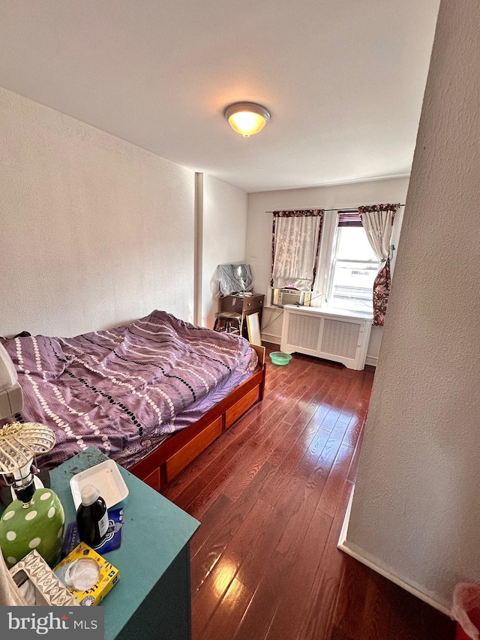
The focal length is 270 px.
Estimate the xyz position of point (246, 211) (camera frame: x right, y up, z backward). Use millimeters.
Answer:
(103, 1743, -4293)

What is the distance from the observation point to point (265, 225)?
4.16 m

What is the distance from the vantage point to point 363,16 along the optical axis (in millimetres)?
1116

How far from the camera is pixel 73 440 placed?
1210 millimetres

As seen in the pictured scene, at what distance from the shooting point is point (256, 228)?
4254 mm

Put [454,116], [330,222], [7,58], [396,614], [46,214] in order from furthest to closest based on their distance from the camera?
[330,222], [46,214], [7,58], [396,614], [454,116]

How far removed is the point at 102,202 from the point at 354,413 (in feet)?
9.95

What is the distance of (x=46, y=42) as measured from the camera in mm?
1319

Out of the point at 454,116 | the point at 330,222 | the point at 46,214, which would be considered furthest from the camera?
the point at 330,222

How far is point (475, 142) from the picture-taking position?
2.65 feet

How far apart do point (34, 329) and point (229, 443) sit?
1.76m

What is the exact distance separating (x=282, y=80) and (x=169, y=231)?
6.34 feet

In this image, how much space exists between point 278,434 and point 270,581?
1014mm

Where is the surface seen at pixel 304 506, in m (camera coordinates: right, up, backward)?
(0.38, -1.10, -1.57)

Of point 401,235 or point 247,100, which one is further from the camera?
point 247,100

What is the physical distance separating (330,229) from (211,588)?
3724 mm

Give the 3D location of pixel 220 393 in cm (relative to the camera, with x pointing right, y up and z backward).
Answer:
(-14, -55, -199)

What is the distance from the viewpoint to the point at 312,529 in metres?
1.44

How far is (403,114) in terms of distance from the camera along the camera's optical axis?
1.81 meters

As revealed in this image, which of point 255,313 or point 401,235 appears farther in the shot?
point 255,313

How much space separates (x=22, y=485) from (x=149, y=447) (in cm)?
90

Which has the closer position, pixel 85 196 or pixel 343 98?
pixel 343 98

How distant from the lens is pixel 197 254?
354 centimetres
